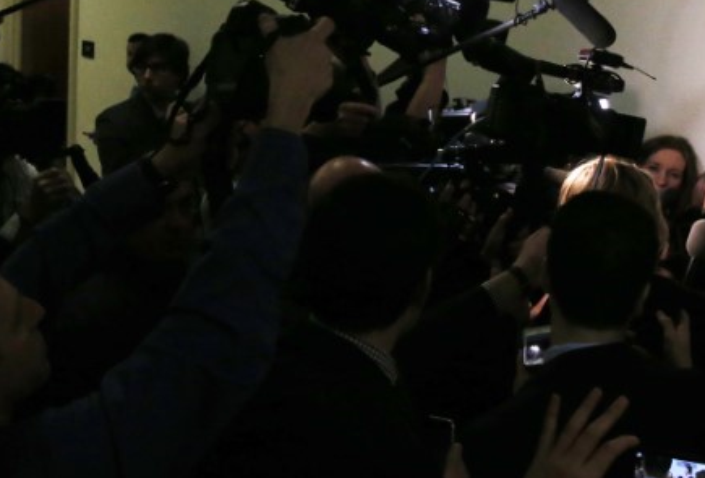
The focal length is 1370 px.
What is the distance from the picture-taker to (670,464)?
1353mm

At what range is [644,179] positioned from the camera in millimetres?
2844

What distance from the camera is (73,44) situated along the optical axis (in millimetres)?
8853

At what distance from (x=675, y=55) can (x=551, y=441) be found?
11.7ft

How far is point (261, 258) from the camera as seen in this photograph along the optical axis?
4.71 ft

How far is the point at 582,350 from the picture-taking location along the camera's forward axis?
5.84ft

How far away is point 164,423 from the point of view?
1.36 meters

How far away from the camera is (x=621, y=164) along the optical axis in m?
2.85

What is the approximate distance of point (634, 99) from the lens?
4916 millimetres

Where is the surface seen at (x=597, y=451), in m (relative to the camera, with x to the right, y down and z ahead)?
(0.26, 0.22, 1.44)

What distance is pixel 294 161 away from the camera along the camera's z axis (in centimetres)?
151

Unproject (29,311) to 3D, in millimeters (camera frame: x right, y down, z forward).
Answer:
(-343, 77, 1489)

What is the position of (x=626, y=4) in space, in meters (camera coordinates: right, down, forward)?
(1.00, -0.86, 4.91)

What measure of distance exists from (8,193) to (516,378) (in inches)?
82.8

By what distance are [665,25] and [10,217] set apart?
2350 millimetres
